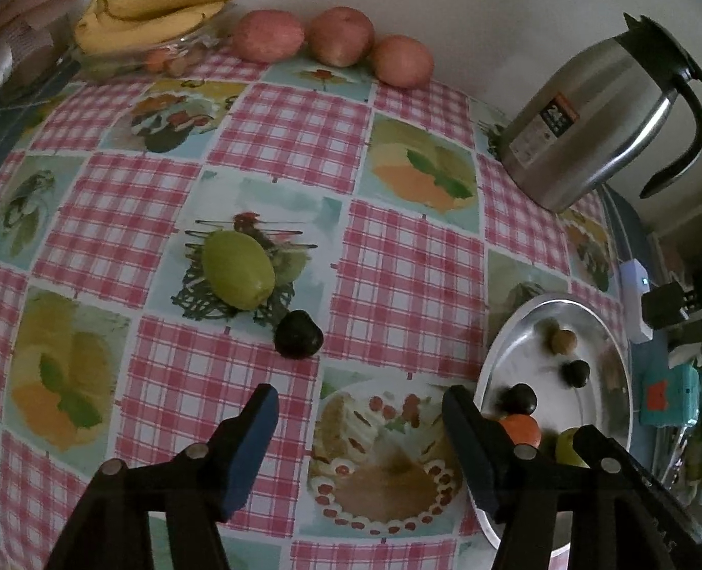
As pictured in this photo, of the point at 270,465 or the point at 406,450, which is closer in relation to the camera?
the point at 270,465

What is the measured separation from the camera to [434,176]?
267 millimetres

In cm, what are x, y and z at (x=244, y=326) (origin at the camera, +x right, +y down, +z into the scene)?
(-6.6, 2.5, 18.6)

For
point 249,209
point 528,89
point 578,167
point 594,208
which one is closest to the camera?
point 249,209

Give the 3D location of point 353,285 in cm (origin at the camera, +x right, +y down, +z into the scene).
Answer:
(0.2, 0.0, 21.3)

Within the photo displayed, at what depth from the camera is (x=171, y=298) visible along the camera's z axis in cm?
18.0

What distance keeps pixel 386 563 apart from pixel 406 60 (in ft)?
1.477

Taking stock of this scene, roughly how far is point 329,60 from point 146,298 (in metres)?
0.306

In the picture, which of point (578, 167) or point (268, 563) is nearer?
point (268, 563)

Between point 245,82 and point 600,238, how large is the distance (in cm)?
47.5

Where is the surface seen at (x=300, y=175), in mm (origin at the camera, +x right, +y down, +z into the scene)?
(-40, -86, 233)

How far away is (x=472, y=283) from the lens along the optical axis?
0.240m

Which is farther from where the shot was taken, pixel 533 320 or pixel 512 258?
pixel 512 258

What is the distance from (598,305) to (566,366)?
10.8 cm

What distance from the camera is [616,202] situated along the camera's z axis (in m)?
0.398

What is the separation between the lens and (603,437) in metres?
0.118

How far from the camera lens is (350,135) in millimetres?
259

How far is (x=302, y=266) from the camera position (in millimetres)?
209

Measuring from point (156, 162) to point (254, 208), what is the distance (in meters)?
0.100

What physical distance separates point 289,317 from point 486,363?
0.126m

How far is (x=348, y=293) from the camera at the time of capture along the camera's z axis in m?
0.210

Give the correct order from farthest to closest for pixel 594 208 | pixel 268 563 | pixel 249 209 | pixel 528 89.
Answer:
pixel 594 208, pixel 528 89, pixel 249 209, pixel 268 563

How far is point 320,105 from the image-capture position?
0.872ft
